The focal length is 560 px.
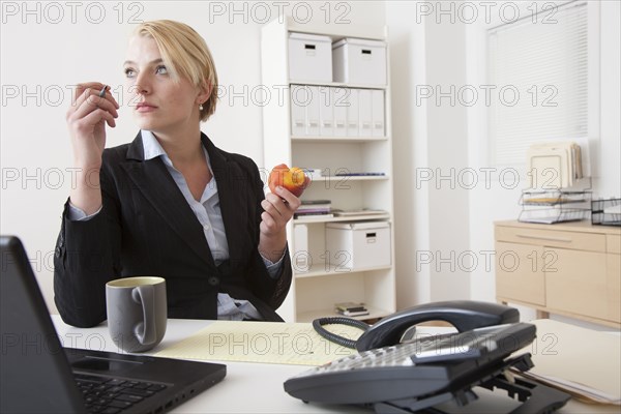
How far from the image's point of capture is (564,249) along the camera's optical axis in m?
2.76

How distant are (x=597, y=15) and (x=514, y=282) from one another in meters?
1.49

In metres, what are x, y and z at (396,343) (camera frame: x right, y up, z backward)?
(0.12, -0.18, -0.74)

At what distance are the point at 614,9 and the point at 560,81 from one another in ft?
1.55

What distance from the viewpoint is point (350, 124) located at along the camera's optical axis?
348 centimetres

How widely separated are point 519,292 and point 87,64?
8.81 ft

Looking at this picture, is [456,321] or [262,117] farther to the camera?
[262,117]

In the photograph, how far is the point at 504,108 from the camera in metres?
3.59

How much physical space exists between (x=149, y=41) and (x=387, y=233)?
2516 mm

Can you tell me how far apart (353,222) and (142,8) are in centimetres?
183

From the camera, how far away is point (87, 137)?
3.64 ft

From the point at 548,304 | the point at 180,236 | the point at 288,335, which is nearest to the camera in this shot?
the point at 288,335

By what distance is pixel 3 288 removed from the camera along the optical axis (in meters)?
0.51

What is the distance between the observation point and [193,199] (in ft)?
4.58

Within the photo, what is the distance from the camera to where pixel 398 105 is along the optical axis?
389 cm

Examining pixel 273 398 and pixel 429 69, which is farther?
pixel 429 69

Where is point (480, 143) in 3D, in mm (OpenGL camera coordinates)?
(1139, 426, -3727)

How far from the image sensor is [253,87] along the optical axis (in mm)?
3521

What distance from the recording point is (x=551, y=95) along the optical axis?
3.28 m

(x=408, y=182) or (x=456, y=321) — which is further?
(x=408, y=182)

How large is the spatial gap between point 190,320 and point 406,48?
3.08 metres

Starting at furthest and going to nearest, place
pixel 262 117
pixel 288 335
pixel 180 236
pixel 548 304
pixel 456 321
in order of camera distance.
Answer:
pixel 262 117 > pixel 548 304 > pixel 180 236 > pixel 288 335 > pixel 456 321

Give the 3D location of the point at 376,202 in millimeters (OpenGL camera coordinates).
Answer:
(447, 32, -3787)
